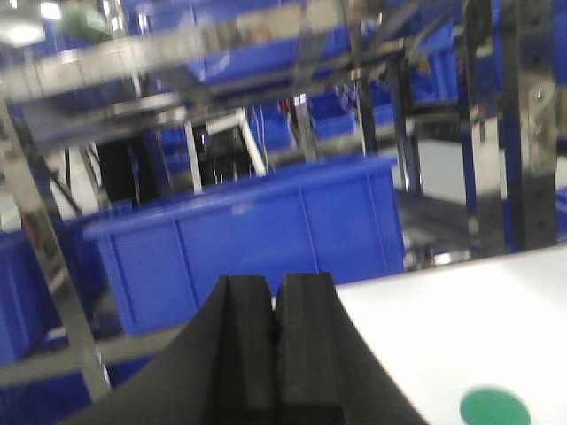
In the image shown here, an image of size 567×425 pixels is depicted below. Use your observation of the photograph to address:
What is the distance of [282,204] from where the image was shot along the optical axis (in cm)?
62.1

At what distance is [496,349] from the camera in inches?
15.66

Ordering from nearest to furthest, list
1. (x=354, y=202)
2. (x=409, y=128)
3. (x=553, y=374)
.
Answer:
(x=553, y=374) < (x=354, y=202) < (x=409, y=128)

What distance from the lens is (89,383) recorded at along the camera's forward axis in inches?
27.72

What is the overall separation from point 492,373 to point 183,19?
0.846 m

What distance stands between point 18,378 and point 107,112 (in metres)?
0.511

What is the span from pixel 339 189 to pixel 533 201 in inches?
11.91

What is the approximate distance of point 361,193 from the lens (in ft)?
2.032

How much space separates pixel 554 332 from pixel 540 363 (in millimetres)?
47

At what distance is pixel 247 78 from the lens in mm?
956

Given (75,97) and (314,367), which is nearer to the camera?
(314,367)

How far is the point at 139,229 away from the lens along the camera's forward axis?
2.069 feet

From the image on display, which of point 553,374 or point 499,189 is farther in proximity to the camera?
point 499,189

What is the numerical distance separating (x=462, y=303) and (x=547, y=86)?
352 mm

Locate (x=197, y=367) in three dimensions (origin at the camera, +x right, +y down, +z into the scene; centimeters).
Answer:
(-1.3, 3.0, 7.7)

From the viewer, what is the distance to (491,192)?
24.85 inches

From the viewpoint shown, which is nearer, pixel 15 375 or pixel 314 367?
pixel 314 367

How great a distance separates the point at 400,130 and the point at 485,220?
2.017 feet

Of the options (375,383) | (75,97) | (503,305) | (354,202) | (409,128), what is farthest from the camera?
(409,128)

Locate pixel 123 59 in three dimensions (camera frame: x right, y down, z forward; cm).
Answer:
(-19.1, -17.2, 56.5)

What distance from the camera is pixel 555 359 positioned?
0.371 m

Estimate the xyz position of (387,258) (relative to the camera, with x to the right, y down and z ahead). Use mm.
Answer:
(165, 94, 632)

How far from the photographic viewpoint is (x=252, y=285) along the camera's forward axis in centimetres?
11.0
